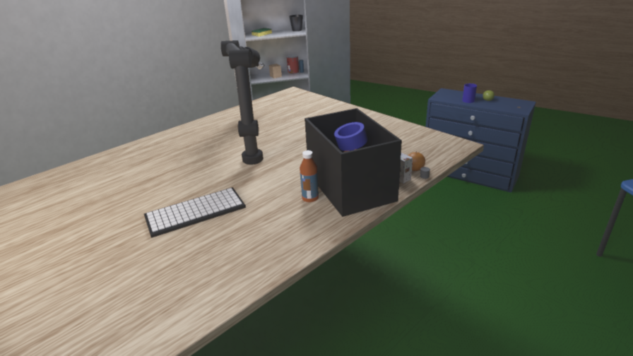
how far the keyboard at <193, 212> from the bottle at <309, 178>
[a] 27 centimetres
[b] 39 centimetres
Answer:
[b] 39 centimetres
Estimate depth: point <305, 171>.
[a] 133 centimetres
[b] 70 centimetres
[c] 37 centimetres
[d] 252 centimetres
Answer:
[a] 133 centimetres
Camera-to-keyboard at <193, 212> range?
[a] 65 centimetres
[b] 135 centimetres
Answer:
[b] 135 centimetres
